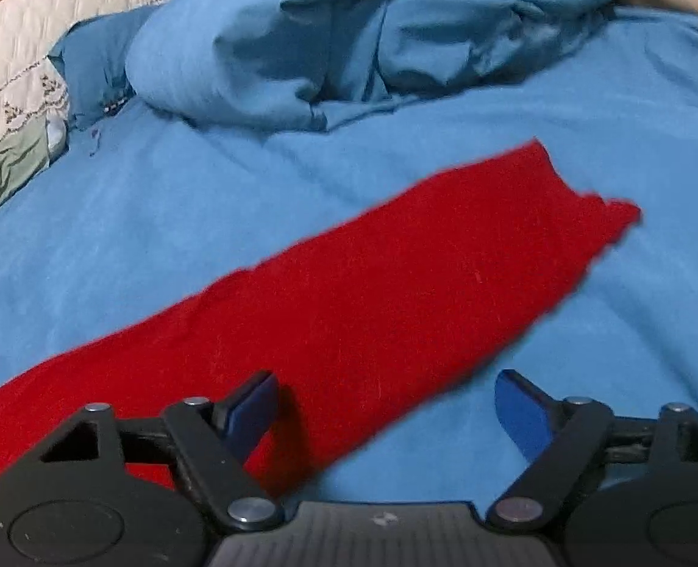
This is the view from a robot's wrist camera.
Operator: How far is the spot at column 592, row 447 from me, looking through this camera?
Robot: It's about 7.0 centimetres away.
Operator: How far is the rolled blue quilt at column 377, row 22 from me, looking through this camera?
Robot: It's about 31.3 centimetres away.
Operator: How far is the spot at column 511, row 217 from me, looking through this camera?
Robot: It's about 19.4 centimetres away.
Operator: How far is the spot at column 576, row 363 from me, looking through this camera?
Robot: It's about 13.8 centimetres away.
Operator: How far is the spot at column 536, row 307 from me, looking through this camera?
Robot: It's about 15.8 centimetres away.
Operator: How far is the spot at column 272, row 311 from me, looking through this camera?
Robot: It's about 19.2 centimetres away.
